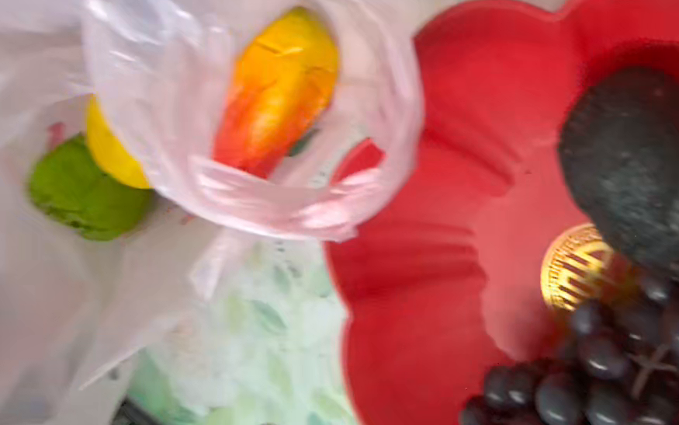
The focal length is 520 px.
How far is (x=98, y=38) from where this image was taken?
0.19 meters

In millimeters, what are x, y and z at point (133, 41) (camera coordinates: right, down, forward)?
(-64, -52, 183)

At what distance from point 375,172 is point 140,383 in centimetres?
42.0

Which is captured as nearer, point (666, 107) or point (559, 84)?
point (666, 107)

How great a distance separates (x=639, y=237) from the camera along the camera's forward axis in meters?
0.16

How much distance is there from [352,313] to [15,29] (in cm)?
23.6

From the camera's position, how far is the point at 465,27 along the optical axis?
0.621 ft

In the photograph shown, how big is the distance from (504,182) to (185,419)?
0.35 meters

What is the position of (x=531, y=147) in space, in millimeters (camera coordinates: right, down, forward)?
(88, -27, 224)

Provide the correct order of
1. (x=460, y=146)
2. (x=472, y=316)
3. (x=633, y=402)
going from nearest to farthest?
1. (x=633, y=402)
2. (x=460, y=146)
3. (x=472, y=316)

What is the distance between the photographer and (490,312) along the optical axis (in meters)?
0.26

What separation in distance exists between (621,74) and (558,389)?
0.11 metres

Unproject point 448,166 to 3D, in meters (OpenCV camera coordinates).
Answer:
(0.052, -0.020, 0.238)

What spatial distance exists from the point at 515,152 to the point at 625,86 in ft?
0.24

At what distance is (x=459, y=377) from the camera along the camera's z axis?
0.884 ft

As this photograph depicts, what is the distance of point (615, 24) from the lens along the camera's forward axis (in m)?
0.16

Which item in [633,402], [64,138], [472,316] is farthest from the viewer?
[64,138]

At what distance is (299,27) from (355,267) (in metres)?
0.11

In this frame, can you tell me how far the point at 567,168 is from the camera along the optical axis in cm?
17.2

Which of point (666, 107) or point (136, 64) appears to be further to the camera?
point (136, 64)

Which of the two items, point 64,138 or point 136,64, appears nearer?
point 136,64

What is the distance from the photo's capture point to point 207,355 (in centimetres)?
43.8

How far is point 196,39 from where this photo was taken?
7.06 inches
